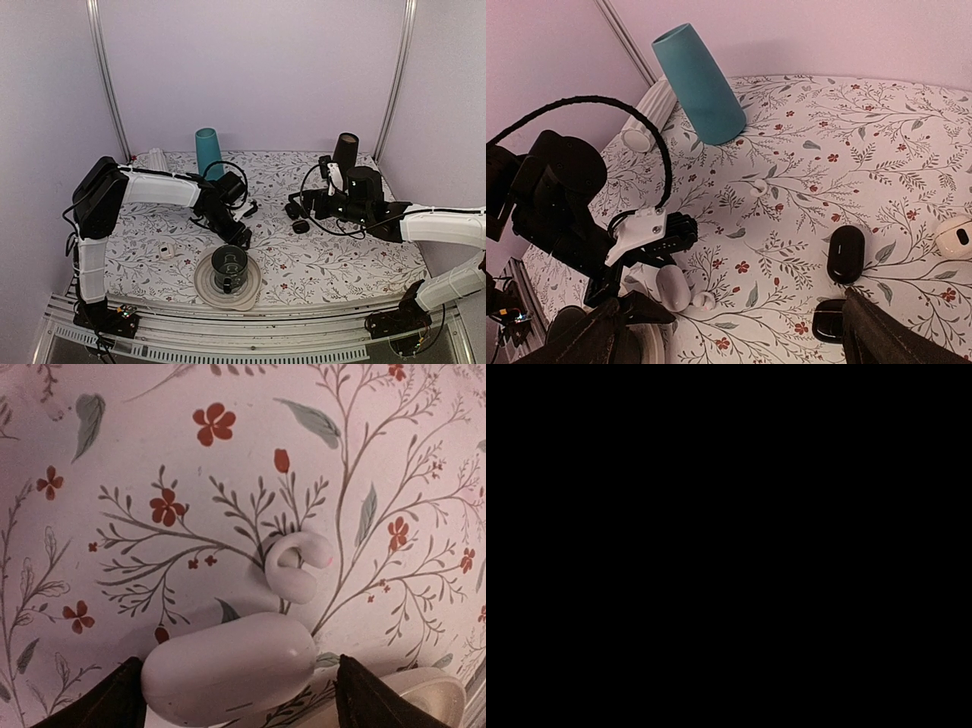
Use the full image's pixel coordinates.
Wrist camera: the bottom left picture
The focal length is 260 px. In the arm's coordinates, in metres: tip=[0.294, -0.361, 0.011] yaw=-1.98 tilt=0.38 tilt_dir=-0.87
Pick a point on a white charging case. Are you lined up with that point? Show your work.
White charging case: pixel (227, 667)
Spot straight below the gripper: (242, 673)
Gap right in the picture ≈ -0.006 m
Gap up in the picture ≈ 0.012 m
Picture right, in the arm's axes = (cos(yaw), sin(yaw)) = (cos(-1.98), sin(-1.98)) = (-0.398, -0.917)
Picture up, in the arm's axes = (-sin(yaw), cos(yaw)) = (0.917, -0.398)
Move = gap right × picture right + gap up × picture up = -0.006 × (-0.398, -0.917) + 0.012 × (0.917, -0.398) = (0.013, 0.001) m
New position = tip + move = (0.294, -0.361) + (0.013, 0.001) = (0.307, -0.360) m
Distance to move = √(0.013² + 0.001²) = 0.013 m
Lined up (within 0.02 m)? 0.013 < 0.02, so yes
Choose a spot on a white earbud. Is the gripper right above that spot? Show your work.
White earbud: pixel (292, 584)
Spot straight below the gripper: (242, 673)
Gap right in the picture ≈ 0.019 m
Gap up in the picture ≈ 0.036 m
Picture right, in the arm's axes = (cos(yaw), sin(yaw)) = (cos(-1.98), sin(-1.98)) = (-0.398, -0.917)
Picture up, in the arm's axes = (-sin(yaw), cos(yaw)) = (0.917, -0.398)
Move = gap right × picture right + gap up × picture up = 0.019 × (-0.398, -0.917) + 0.036 × (0.917, -0.398) = (0.025, -0.032) m
New position = tip + move = (0.294, -0.361) + (0.025, -0.032) = (0.319, -0.393) m
Distance to move = √(0.025² + (-0.032)²) = 0.041 m
Lined up (within 0.02 m)? 0.041 ≥ 0.02, so no
